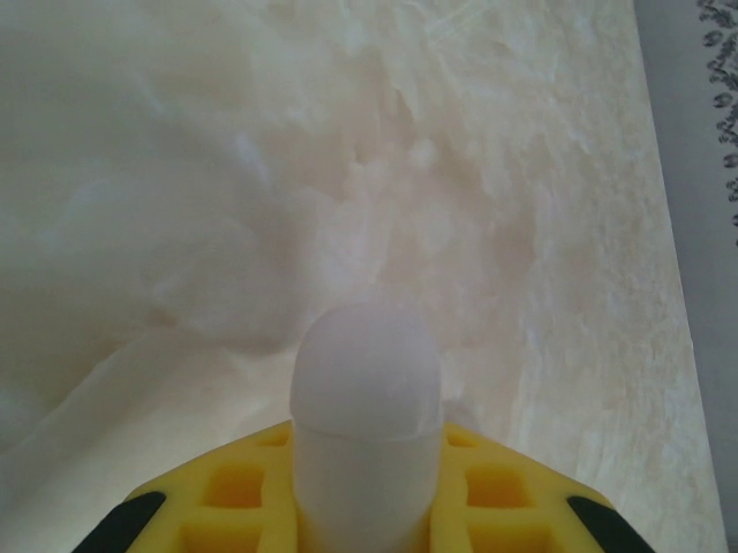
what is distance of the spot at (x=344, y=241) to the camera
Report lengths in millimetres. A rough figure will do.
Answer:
154
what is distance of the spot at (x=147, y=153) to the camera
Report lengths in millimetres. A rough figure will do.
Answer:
113
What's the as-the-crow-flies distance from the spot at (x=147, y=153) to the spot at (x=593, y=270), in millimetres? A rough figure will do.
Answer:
273
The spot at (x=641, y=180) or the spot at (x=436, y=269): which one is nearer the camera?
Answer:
spot at (x=436, y=269)
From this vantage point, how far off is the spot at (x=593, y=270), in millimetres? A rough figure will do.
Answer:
292
